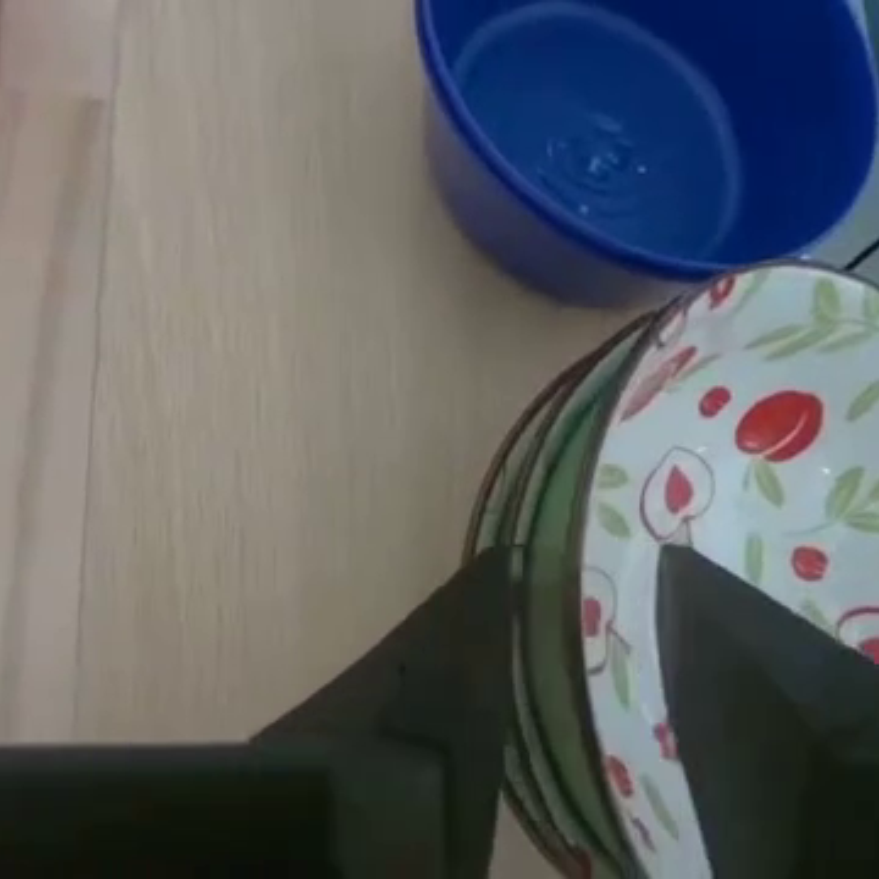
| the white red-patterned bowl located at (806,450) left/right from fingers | 5cm right. |
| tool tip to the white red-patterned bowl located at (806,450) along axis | 6cm. |
